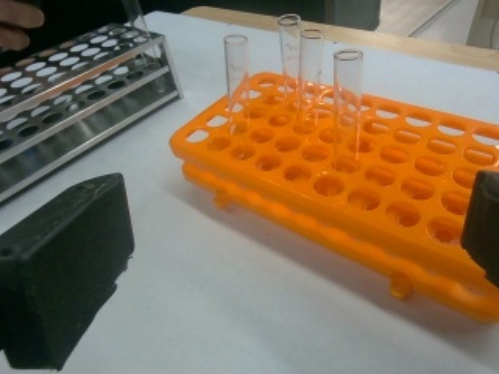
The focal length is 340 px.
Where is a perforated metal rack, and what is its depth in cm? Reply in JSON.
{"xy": [33, 120], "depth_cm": 30.7}
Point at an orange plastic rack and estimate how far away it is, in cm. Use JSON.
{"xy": [379, 208], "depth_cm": 18.6}
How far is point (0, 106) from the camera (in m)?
0.273
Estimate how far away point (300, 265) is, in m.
0.221
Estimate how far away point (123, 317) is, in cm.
20.8
